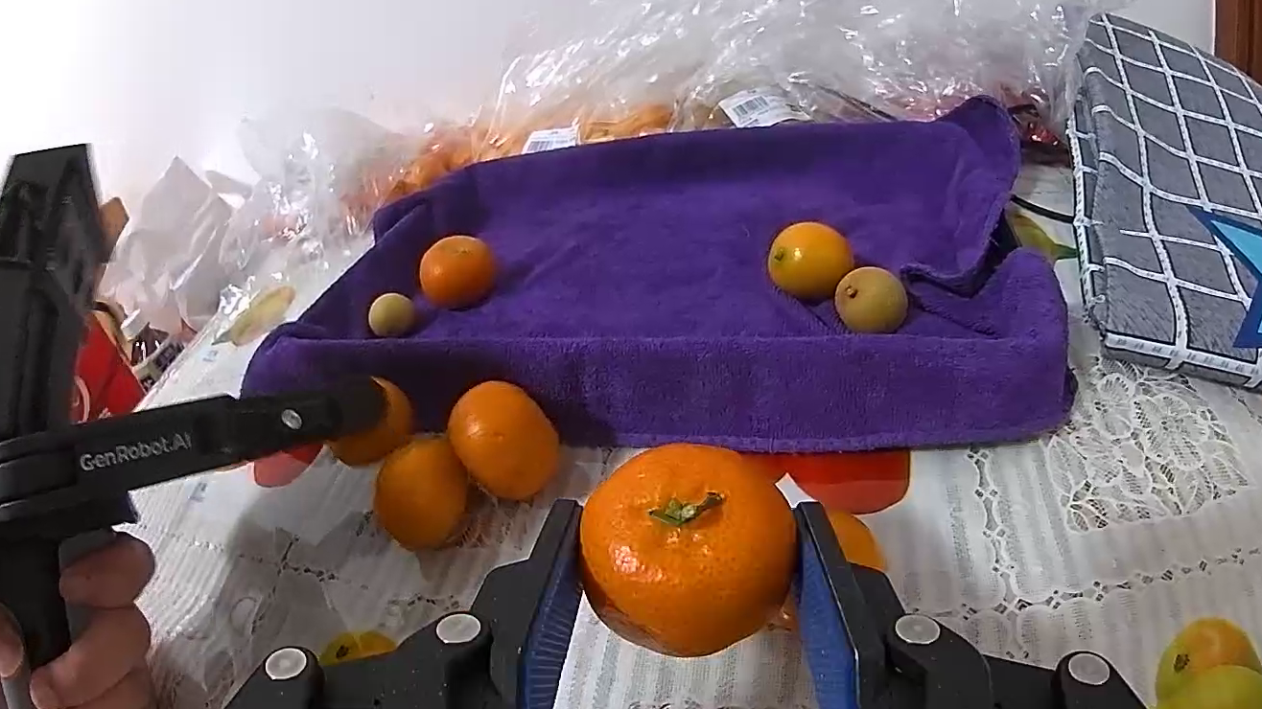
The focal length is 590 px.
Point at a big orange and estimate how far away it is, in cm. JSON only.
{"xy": [689, 546], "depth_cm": 9.7}
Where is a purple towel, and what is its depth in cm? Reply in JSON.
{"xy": [636, 313], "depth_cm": 25.8}
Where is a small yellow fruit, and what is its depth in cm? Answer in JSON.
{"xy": [870, 296], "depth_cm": 20.4}
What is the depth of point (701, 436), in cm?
19.0
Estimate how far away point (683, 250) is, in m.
0.29
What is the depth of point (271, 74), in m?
0.50
